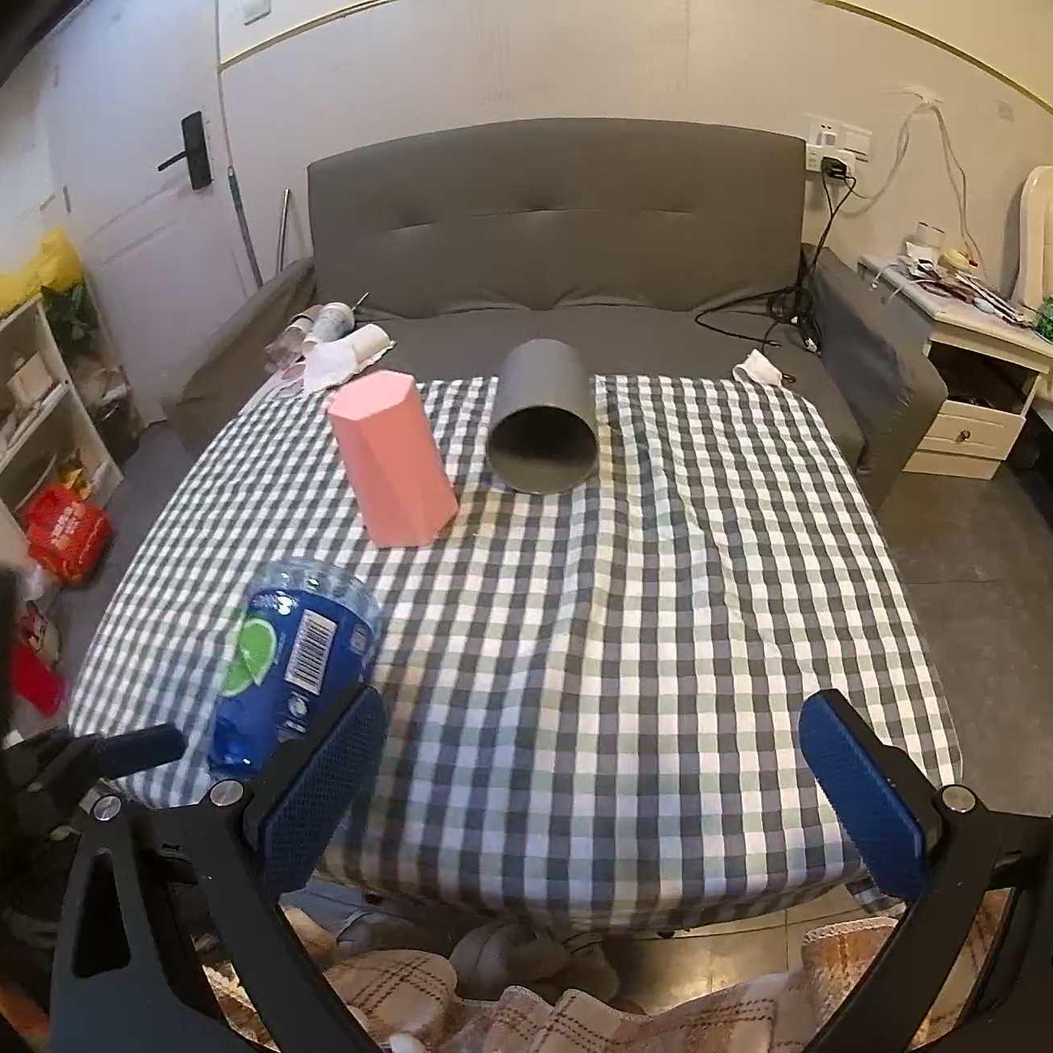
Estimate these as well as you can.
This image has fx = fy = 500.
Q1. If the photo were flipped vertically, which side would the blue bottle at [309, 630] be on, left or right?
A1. left

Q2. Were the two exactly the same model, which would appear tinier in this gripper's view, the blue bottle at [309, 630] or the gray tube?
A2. the gray tube

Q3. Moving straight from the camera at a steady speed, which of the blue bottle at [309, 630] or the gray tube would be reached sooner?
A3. the blue bottle

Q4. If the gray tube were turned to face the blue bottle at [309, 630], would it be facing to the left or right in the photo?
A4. left

